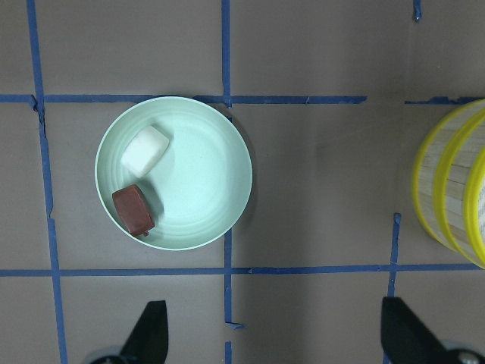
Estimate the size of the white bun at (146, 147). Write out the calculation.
Real size ≈ 6.4 cm
Edge pixels: (129, 171), (159, 131)
Apparent size = √((159 − 129)² + (171 − 131)²) = 50 px
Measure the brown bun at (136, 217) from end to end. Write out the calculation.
Real size ≈ 6.7 cm
Edge pixels: (122, 189), (145, 235)
Apparent size = √((145 − 122)² + (235 − 189)²) = 51 px
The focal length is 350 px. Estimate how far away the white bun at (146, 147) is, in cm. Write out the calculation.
Distance = focal length × real size ÷ apparent size = 350 × 6.4 ÷ 50 = 44.8 cm
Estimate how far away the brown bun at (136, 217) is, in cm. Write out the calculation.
Distance = focal length × real size ÷ apparent size = 350 × 6.7 ÷ 51 = 46.0 cm
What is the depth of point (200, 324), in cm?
53.8
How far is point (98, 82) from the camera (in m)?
0.450
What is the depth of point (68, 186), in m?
0.481
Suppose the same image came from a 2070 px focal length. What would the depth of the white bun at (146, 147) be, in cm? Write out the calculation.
Distance = focal length × real size ÷ apparent size = 2070 × 6.4 ÷ 50 = 265.0 cm
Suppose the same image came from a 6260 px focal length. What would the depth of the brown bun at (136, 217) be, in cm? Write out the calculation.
Distance = focal length × real size ÷ apparent size = 6260 × 6.7 ÷ 51 = 822.4 cm
